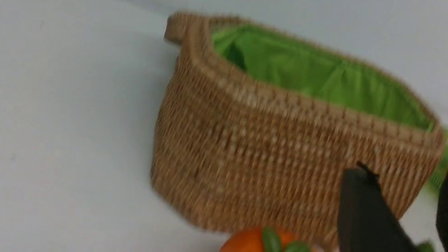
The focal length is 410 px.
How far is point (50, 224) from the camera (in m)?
0.294
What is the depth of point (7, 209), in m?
0.291
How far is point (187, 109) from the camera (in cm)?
33.1
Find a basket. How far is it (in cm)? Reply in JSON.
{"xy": [259, 142], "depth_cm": 31.9}
